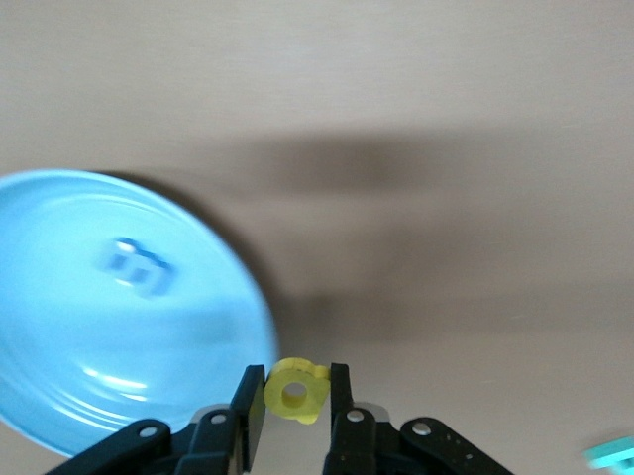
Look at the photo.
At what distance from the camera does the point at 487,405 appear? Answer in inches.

9.8 in.

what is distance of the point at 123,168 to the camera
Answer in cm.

20.9 cm.

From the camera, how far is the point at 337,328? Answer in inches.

9.2 in.

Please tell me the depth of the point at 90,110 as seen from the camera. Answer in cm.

19.9 cm.

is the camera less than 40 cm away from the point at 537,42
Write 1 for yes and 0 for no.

1

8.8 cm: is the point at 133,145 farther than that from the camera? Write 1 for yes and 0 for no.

1

